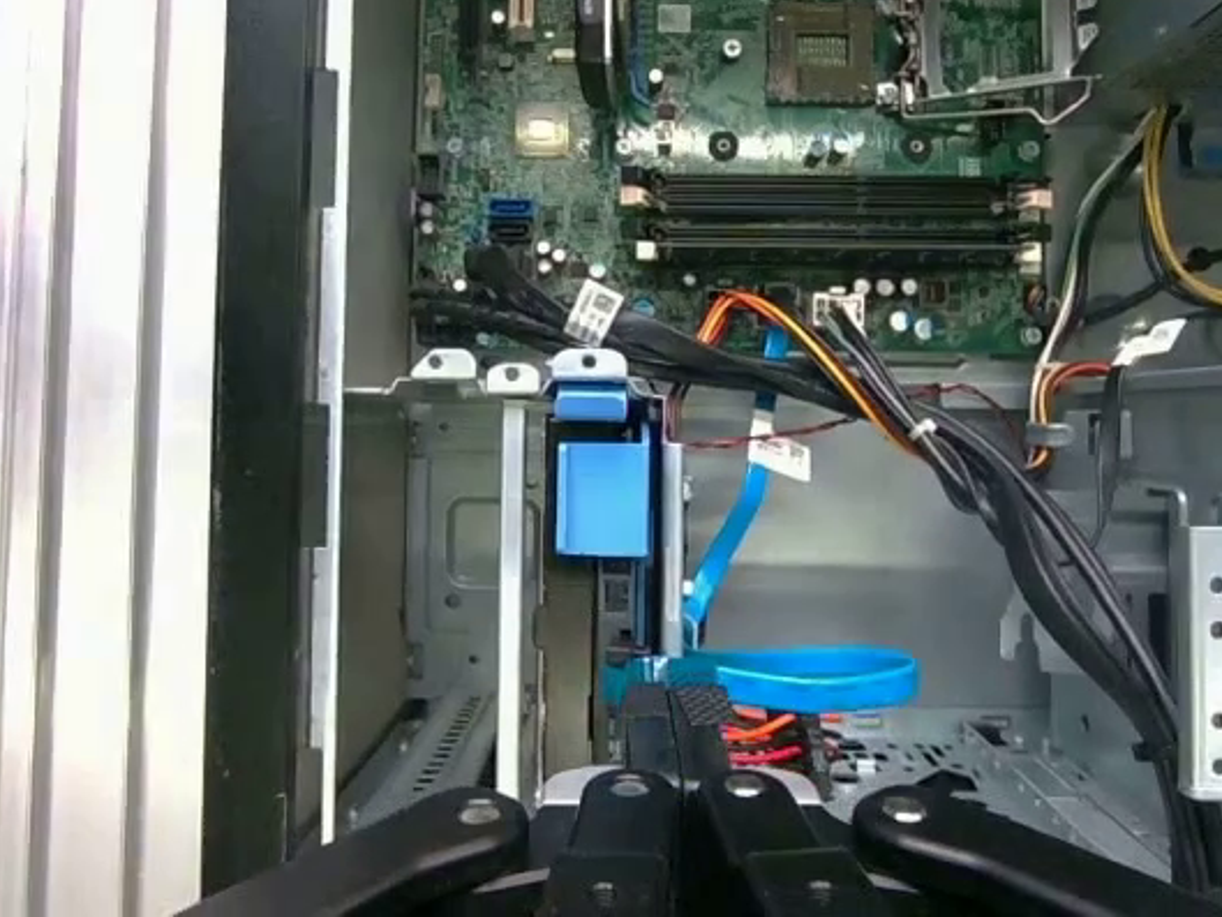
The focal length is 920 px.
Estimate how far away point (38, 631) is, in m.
0.376
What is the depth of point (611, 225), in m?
0.357
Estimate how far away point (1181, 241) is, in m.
0.360
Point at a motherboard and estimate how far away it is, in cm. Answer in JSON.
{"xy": [726, 38], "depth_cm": 36.0}
